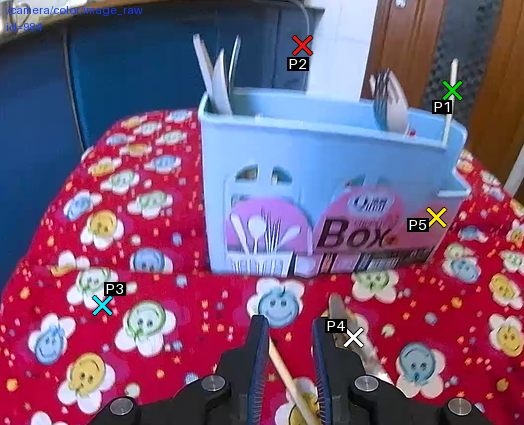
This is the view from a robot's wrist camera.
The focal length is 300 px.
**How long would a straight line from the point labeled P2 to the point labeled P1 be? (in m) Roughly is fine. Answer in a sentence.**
distance from the point labeled P2 to the point labeled P1 is roughly 1.27 meters

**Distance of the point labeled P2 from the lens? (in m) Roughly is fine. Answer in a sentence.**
The distance from the camera to the point labeled P2 is 1.27 meters.

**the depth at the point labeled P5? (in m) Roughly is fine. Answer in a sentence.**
The point labeled P5 lies at roughly 0.19 meters from the camera.

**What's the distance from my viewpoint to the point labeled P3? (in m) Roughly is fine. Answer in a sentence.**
The estimated depth of the point labeled P3 from the camera is 0.18 meters.

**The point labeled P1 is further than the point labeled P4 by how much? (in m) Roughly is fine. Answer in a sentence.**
Relative to the camera, the point labeled P1 is deeper than the point labeled P4 by 0.03 meters.

